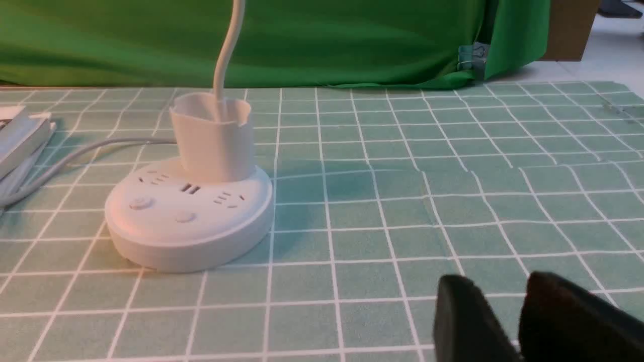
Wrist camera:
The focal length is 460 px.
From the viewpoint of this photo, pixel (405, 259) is 359 mm away.
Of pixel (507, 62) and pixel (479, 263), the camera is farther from pixel (507, 62).
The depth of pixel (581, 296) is 103 mm.
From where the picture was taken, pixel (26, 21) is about 597 mm away.
